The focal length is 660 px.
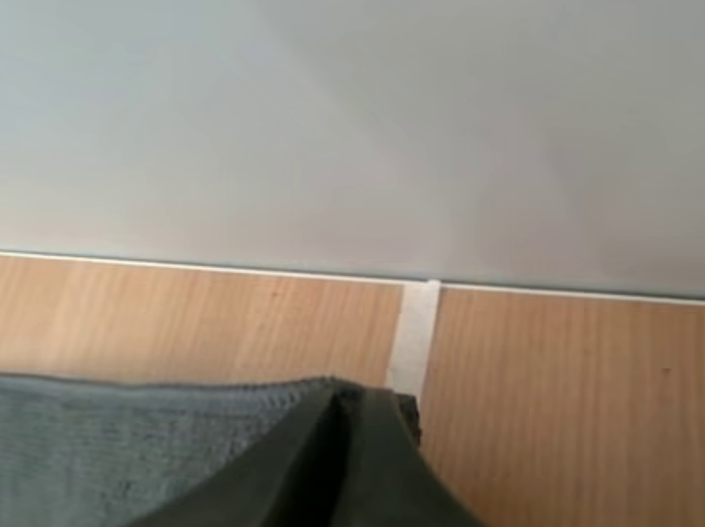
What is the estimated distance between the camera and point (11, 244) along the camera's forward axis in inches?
10.89

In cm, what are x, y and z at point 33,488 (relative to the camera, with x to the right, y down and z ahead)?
(-9.9, 7.0, 22.0)

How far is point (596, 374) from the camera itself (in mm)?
176

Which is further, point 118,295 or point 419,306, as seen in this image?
point 118,295

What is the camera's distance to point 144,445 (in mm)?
210

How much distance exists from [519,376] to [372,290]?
54 millimetres

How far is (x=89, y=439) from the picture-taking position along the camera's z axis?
219 mm

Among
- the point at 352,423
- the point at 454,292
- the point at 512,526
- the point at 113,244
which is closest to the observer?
the point at 352,423

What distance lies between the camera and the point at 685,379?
16.7 cm

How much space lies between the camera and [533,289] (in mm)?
193

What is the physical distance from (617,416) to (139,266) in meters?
0.17

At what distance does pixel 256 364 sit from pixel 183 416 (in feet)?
0.09

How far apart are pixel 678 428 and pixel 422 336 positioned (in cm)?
7.5

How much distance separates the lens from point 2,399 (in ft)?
0.80

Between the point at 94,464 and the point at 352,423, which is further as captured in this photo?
the point at 94,464

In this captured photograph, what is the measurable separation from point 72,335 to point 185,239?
2.40 inches

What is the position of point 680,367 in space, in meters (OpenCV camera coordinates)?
(0.087, 0.028, 0.168)

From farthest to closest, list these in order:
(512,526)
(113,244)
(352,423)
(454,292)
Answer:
1. (113,244)
2. (454,292)
3. (512,526)
4. (352,423)

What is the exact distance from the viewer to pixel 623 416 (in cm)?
17.0

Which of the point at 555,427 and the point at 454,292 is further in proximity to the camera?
the point at 454,292

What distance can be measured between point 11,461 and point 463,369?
14.9 cm

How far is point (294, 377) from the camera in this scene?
0.697ft

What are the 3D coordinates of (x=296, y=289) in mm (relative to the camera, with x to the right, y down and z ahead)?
(-18, 8, 223)
